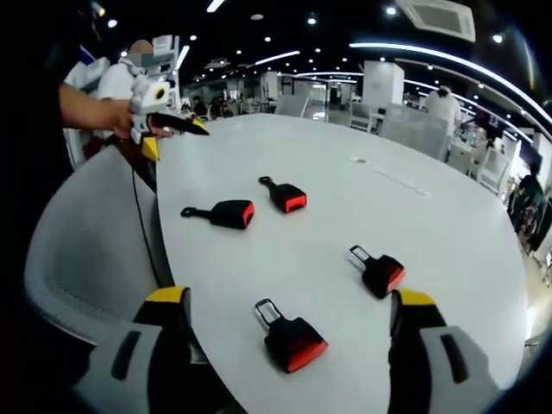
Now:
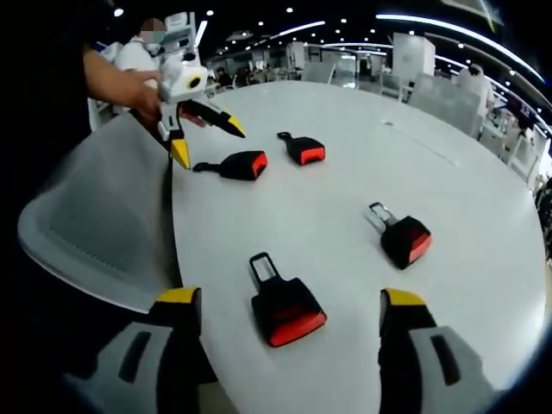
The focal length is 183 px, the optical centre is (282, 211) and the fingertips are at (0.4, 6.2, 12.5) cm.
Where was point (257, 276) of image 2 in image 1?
[264, 319]
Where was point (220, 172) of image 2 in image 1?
[209, 219]
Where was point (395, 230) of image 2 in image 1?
[374, 268]
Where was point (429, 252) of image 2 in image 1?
[403, 283]
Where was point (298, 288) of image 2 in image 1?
[302, 325]
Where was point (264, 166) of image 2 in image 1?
[252, 215]
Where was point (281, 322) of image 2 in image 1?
[293, 352]
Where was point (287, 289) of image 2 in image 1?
[293, 327]
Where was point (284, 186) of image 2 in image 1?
[271, 234]
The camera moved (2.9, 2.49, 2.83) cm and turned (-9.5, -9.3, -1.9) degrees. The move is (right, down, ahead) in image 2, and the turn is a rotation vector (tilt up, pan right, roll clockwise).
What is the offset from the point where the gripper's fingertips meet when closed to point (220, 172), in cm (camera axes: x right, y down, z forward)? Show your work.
Same point in image 1: (209, 219)
Lens distortion: small
With the camera's turn undone = (209, 219) rotated by (9.5, 9.3, 1.9) degrees = (242, 187)
Shift in x = 242 - 220 = 22 px
Pixels from centre = 242 - 282 = -40 px
Depth = (focal length * move right - pixels from centre * move ahead) / shift = (183 * 2.9 - (-40) * 2.83) / 22 = (530.7 - (-113.2)) / 22 = 643.9 / 22 = 29.3 cm
Right of the camera ≈ -10.5 cm
Down from the camera ≈ -6.5 cm
Offset = (right, down, depth) - fingertips = (-10.5, -6.5, 29.3) - (0.4, 6.2, 12.5) = (-10.9, -12.7, 16.8) cm
Between the fingers? no
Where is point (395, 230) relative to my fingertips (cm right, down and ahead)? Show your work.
Same point in image 1: (374, 268)
Lens distortion: too large to triangulate
Estimated depth ≈ 16.5 cm
Right of the camera ≈ 11.9 cm
Down from the camera ≈ 2.0 cm
Offset = (right, down, depth) - fingertips = (11.9, 2.0, 16.5) - (0.4, 6.2, 12.5) = (11.5, -4.2, 4.0) cm
Between the fingers? no
